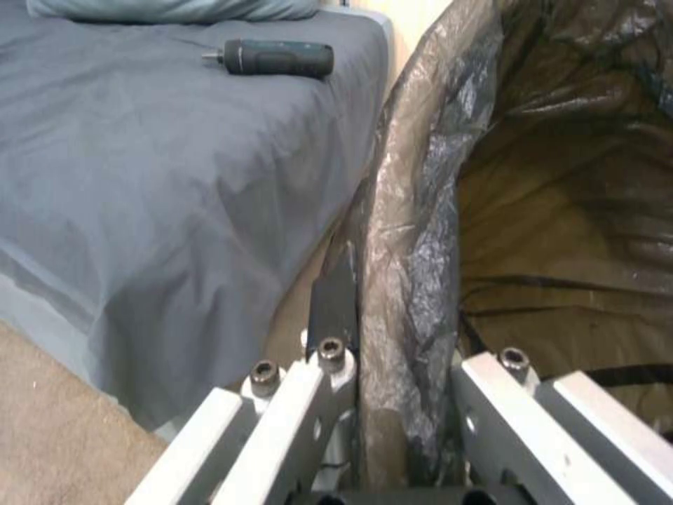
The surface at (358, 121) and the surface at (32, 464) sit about 63.4 centimetres from each other.
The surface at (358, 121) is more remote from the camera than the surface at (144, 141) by 29.1 centimetres.
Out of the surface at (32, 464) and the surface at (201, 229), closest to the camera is the surface at (201, 229).
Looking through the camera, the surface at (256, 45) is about 52.5 centimetres away.
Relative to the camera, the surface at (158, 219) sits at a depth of 31.2 centimetres.
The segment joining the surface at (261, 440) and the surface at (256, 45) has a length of 53.7 centimetres.
